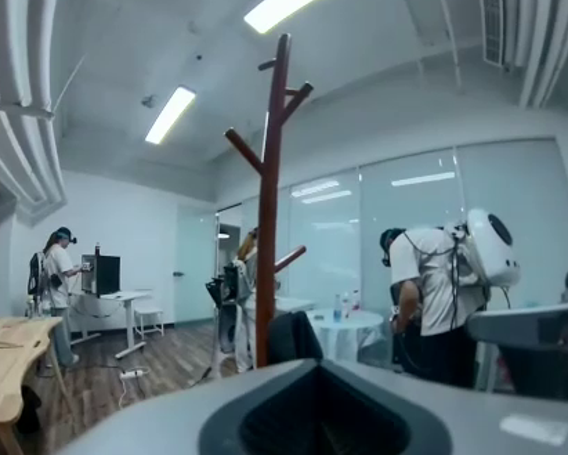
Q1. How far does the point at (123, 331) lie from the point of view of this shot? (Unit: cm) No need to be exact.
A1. Its depth is about 292cm.

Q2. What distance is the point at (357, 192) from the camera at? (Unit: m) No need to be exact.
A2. Maybe 2.47m.

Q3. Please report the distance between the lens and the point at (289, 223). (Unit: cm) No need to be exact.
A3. Around 313cm.

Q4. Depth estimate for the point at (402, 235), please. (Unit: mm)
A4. It's about 1114mm away.

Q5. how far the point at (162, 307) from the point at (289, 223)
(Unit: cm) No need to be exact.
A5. Looks like 284cm.

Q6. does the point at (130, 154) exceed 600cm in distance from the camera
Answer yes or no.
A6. No.

